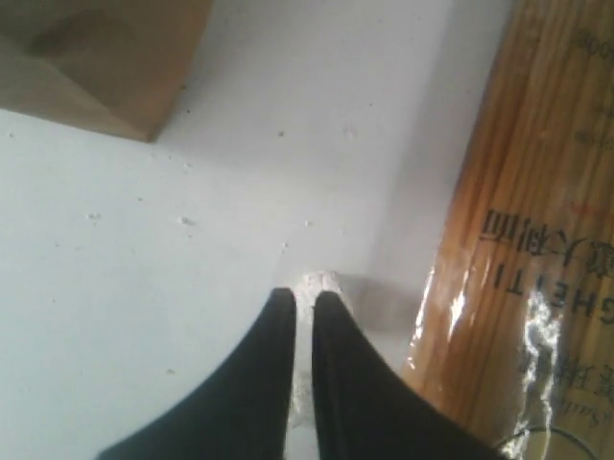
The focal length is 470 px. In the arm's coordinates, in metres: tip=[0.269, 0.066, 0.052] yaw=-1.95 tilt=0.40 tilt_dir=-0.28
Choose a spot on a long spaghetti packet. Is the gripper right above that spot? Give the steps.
Long spaghetti packet: at (510, 356)
Where the gripper would land: (313, 311)
Error right in the image ~ 0.056 m
Error up in the image ~ -0.007 m
Image right, in the arm's axes = (cos(yaw), sin(yaw)) = (cos(-1.95), sin(-1.95)) = (-0.370, -0.929)
Image up, in the arm's axes = (-sin(yaw), cos(yaw)) = (0.929, -0.370)
Move = error right * image right + error up * image up = 0.056 * (-0.370, -0.929) + (-0.007) * (0.929, -0.370) = (-0.027, -0.049) m
New position = tip + move = (0.269, 0.066) + (-0.027, -0.049) = (0.242, 0.017) m
Length of the move = sqrt((-0.027)**2 + (-0.049)**2) = 0.056 m
Lined up (within 0.02 m)? 0.056 >= 0.02, so no
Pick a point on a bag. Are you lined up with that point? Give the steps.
Bag: at (101, 66)
Where the gripper would land: (313, 311)
Error right in the image ~ -0.054 m
Error up in the image ~ 0.069 m
Image right, in the arm's axes = (cos(yaw), sin(yaw)) = (cos(-1.95), sin(-1.95)) = (-0.370, -0.929)
Image up, in the arm's axes = (-sin(yaw), cos(yaw)) = (0.929, -0.370)
Move = error right * image right + error up * image up = -0.054 * (-0.370, -0.929) + 0.069 * (0.929, -0.370) = (0.084, 0.025) m
New position = tip + move = (0.269, 0.066) + (0.084, 0.025) = (0.353, 0.091) m
Length of the move = sqrt(0.084**2 + 0.025**2) = 0.088 m
Lined up (within 0.02 m)? 0.088 >= 0.02, so no
